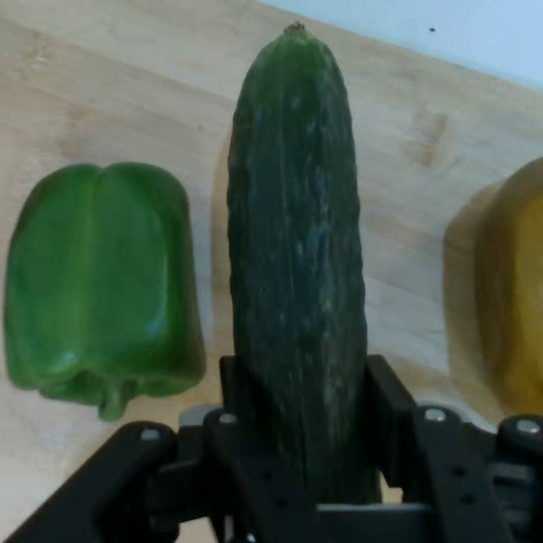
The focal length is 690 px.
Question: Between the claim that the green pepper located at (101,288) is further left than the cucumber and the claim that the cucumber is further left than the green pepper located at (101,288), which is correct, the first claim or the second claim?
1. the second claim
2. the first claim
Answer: 2

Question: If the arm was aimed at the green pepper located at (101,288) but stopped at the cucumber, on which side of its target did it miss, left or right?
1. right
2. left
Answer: 1

